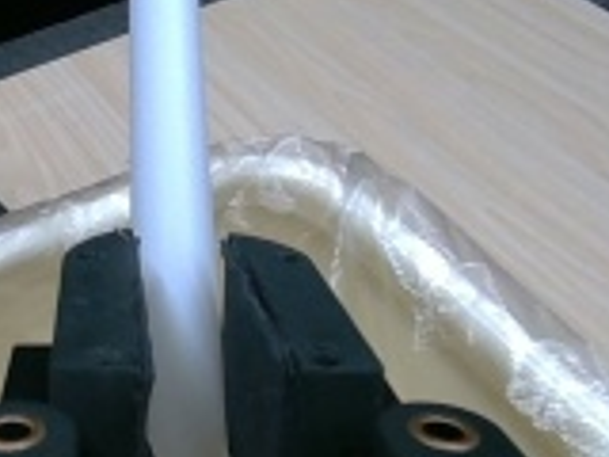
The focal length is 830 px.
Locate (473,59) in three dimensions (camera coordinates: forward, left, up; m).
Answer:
(0.475, -0.086, 0.090)

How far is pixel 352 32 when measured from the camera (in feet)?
1.576

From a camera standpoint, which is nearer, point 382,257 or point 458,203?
point 382,257

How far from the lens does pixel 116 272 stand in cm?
9.2

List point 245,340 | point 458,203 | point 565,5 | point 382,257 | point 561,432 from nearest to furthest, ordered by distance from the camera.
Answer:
1. point 245,340
2. point 561,432
3. point 382,257
4. point 458,203
5. point 565,5

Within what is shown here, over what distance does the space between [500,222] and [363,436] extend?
32.4 centimetres

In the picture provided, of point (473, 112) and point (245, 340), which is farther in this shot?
point (473, 112)

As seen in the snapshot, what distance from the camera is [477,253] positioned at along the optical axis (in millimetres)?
170

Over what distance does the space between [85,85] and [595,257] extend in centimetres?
25.0

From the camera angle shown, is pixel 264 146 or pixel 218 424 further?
pixel 264 146

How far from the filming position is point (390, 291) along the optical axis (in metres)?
0.166

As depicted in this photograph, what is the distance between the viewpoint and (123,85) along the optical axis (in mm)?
424

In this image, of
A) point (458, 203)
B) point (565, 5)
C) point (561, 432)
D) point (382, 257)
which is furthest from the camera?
point (565, 5)

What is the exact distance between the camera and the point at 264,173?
0.178 meters

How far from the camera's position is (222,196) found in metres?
0.177

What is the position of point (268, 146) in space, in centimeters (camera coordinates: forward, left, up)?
(18.2, 0.8, 1.8)

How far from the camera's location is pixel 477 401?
0.518 ft

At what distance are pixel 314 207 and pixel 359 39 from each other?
31.7 centimetres

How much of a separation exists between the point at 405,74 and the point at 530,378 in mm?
325

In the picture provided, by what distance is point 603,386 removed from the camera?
151 mm

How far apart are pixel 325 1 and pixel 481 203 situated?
16.9cm

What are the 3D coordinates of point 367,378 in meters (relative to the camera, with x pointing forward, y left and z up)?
(0.078, -0.005, -0.014)

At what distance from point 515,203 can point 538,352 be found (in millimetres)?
255
